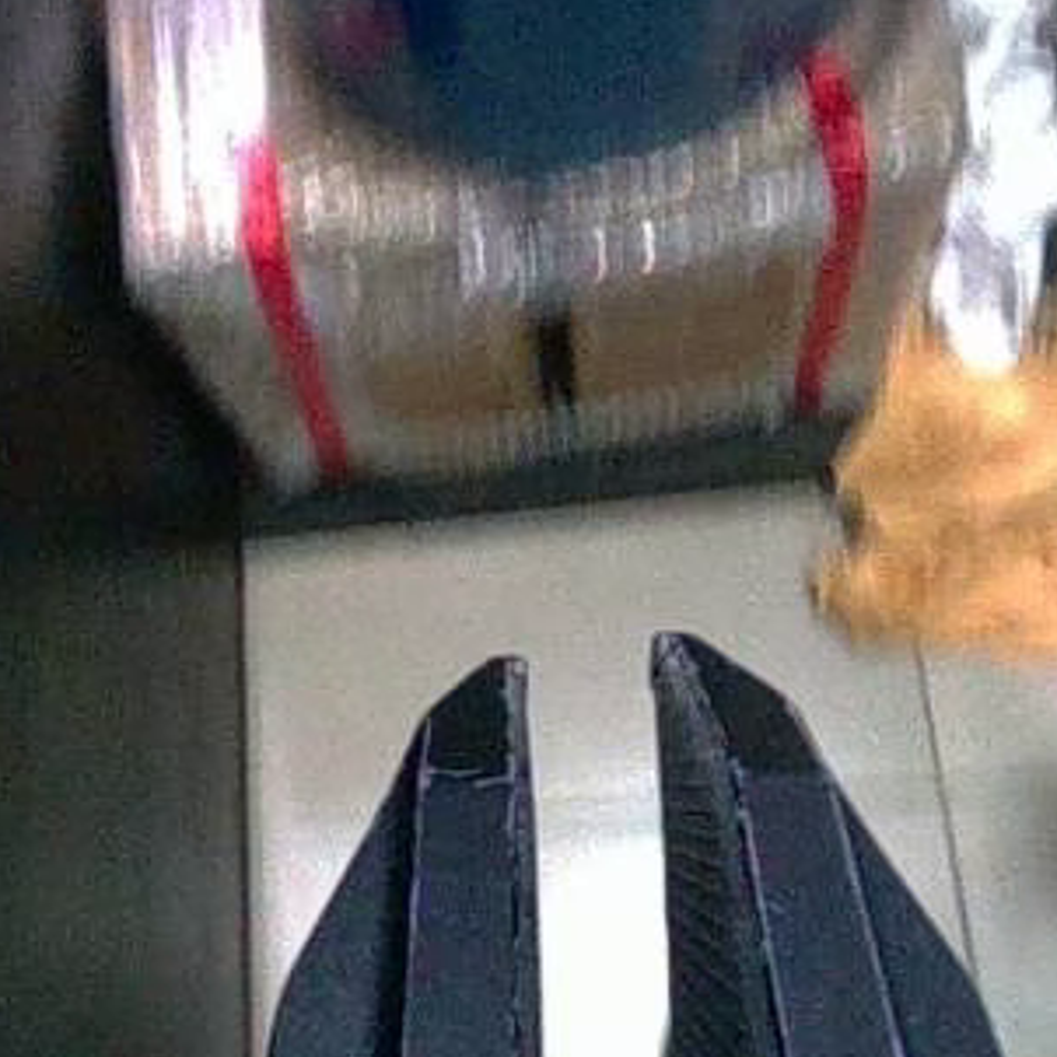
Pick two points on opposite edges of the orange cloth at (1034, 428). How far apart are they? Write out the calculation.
Physical size ≈ 18.0 cm
Edges: (1000, 652), (1055, 300)
Size in the image = √((1055 − 1000)² + (652 − 300)²) = 356 px
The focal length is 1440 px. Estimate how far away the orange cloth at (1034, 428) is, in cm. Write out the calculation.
Depth = focal length × physical size ÷ size in the image = 1440 × 18.0 ÷ 356 = 72.8 cm
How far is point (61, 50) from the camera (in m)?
0.561
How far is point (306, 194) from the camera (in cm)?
54.3
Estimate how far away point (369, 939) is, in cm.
8.1
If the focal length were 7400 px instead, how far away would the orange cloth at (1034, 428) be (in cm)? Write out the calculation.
Depth = focal length × physical size ÷ size in the image = 7400 × 18.0 ÷ 356 = 374.2 cm
